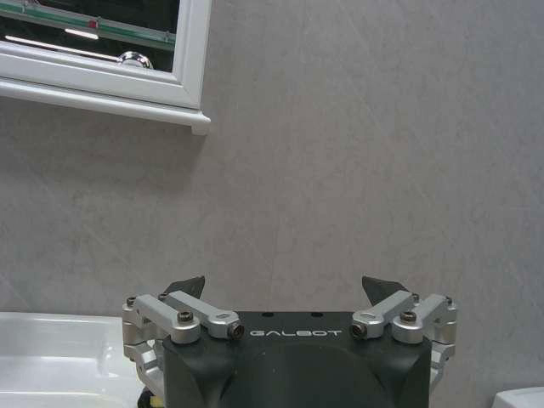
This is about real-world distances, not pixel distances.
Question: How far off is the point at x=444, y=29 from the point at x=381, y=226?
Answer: 40.7 cm

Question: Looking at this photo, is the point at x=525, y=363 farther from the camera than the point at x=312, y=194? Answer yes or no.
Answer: Yes

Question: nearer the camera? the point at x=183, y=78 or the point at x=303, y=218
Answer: The point at x=183, y=78

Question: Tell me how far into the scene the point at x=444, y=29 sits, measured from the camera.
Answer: 64.1 cm

